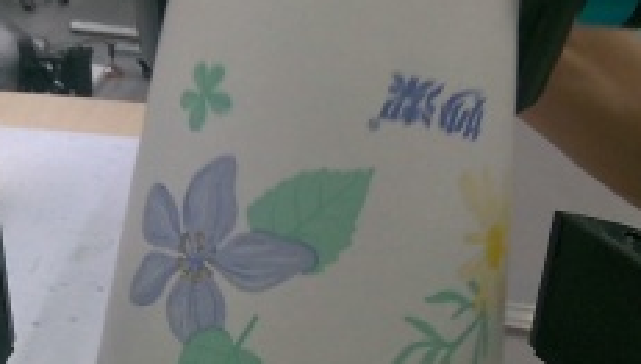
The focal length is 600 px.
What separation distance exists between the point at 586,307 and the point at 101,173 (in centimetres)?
39.7

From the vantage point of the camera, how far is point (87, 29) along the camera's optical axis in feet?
8.442

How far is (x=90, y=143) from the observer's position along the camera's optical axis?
0.473 m

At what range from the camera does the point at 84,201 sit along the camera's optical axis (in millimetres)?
398

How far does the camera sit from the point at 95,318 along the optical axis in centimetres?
30.5

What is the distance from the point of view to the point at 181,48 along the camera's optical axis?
0.090 m

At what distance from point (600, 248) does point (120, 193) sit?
1.214 ft

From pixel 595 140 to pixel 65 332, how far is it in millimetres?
294

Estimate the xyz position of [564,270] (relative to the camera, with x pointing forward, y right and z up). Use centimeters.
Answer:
(10.2, 3.8, -1.4)

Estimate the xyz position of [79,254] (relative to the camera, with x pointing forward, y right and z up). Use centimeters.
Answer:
(34.8, -14.7, -4.3)

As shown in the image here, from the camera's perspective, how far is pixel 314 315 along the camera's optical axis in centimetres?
7.5

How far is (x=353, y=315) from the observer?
76 mm

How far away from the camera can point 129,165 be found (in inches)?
17.78

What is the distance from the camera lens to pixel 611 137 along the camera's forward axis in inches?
13.40

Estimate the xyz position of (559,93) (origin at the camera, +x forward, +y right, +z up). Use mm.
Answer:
(334, 118, 44)
